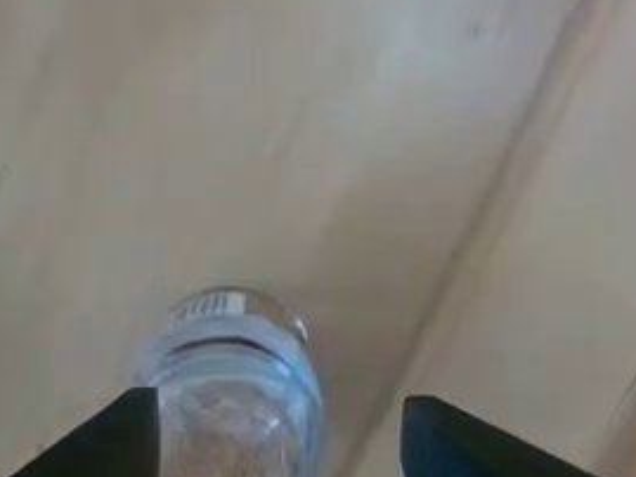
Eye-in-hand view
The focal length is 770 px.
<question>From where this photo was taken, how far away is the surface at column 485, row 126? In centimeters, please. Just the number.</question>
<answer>19</answer>
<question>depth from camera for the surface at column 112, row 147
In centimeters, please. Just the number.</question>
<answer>18</answer>
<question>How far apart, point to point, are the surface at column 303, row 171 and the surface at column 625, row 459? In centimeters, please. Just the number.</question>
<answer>11</answer>
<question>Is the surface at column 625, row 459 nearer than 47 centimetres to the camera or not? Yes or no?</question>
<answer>Yes</answer>
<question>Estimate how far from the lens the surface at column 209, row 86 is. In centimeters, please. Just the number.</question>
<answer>18</answer>
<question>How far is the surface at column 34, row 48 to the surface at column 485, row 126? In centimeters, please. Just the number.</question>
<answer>11</answer>
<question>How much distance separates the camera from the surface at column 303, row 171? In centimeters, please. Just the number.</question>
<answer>18</answer>
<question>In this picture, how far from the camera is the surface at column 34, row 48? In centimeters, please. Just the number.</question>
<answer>17</answer>
